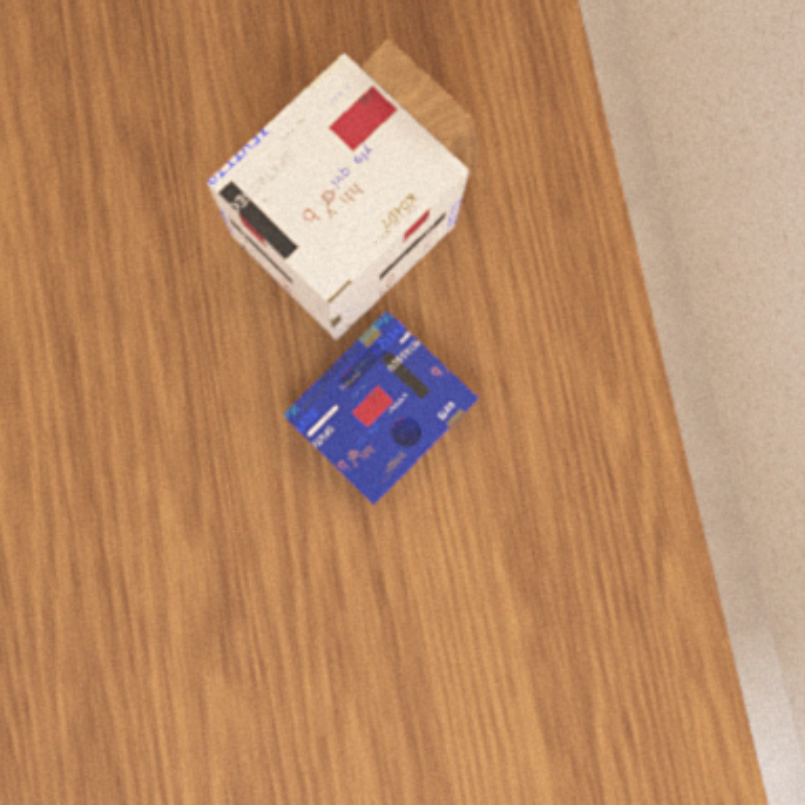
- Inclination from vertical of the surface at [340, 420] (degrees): 90 degrees
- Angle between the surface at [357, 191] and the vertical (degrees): 90 degrees
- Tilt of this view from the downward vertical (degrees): 8 degrees
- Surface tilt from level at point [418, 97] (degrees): 12 degrees
